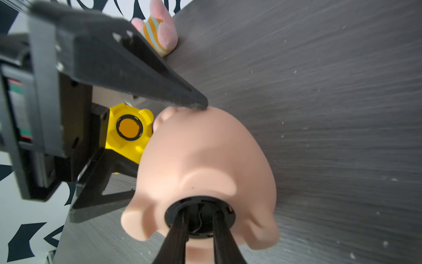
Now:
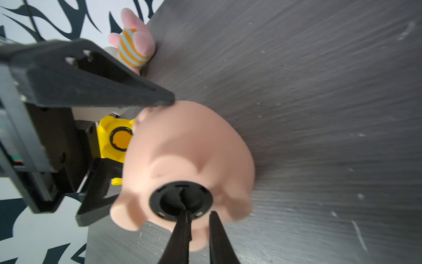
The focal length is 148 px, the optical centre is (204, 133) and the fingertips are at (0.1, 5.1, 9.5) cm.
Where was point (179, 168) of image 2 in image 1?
[214, 183]
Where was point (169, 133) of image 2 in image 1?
[204, 141]
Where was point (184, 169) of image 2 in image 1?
[219, 185]
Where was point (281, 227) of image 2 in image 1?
[289, 257]
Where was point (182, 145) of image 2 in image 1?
[220, 158]
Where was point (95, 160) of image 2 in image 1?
[99, 149]
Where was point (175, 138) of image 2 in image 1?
[212, 149]
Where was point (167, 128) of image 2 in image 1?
[201, 135]
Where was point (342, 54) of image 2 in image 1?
[384, 92]
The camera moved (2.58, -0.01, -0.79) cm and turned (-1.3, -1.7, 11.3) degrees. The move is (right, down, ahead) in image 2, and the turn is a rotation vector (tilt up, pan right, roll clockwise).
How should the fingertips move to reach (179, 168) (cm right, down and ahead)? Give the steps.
Match in image 1: (214, 183)
Lens distortion: small
Corrected for the turn = (214, 183) rotated by (1.3, 1.7, -11.3) degrees = (228, 176)
Disparity in x = 228 − 179 = 49 px
Pixels from centre = 228 − 204 = 24 px
Depth = (focal length × move right − pixels from centre × move ahead) / disparity = (148 × 2.58 − 24 × (-0.79)) / 49 = (381.84 − (-18.96)) / 49 = 400.8 / 49 = 8.2 cm
Right of the camera = (x − centre x) × depth / focal length = (179 − 204) × 8.2 / 148 = -1.4 cm
Down from the camera = (y − centre y) × depth / focal length = (168 − 133) × 8.2 / 148 = 1.9 cm
From the fingertips = (right, down, depth) − fingertips = (-1.4, 1.9, 8.2) − (0.1, 5.1, 9.5) = (-1.5, -3.2, -1.3) cm
Is that point where the fingertips would close? no
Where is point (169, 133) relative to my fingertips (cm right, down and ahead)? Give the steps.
Match in image 1: (204, 141)
Lens distortion: small
Corrected for the turn = (204, 141) rotated by (1.3, 1.7, -11.3) degrees = (210, 137)
Disparity in x = 210 − 169 = 41 px
Pixels from centre = 210 − 204 = 6 px
Depth = (focal length × move right − pixels from centre × move ahead) / disparity = (148 × 2.58 − 6 × (-0.79)) / 41 = (381.84 − (-4.74)) / 41 = 386.58 / 41 = 9.4 cm
Right of the camera = (x − centre x) × depth / focal length = (169 − 204) × 9.4 / 148 = -2.2 cm
Down from the camera = (y − centre y) × depth / focal length = (133 − 133) × 9.4 / 148 = 0.0 cm
From the fingertips = (right, down, depth) − fingertips = (-2.2, 0.0, 9.4) − (0.1, 5.1, 9.5) = (-2.3, -5.1, -0.1) cm
Is that point where the fingertips would close? no
